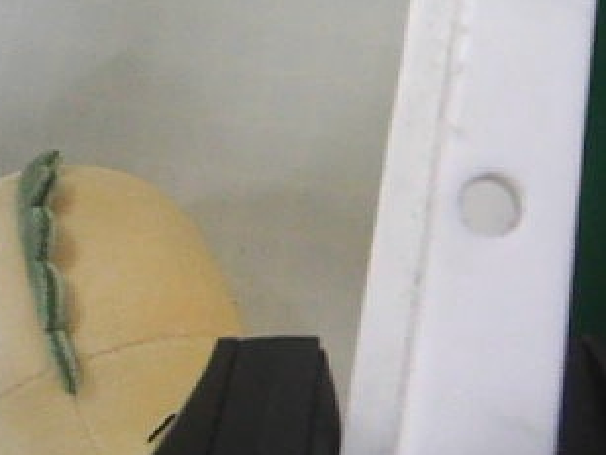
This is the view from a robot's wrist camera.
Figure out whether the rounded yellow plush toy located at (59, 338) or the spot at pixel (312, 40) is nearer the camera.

The rounded yellow plush toy located at (59, 338)

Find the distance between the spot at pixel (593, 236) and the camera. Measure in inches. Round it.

About 14 inches

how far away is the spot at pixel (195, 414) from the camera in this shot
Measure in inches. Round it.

About 4 inches

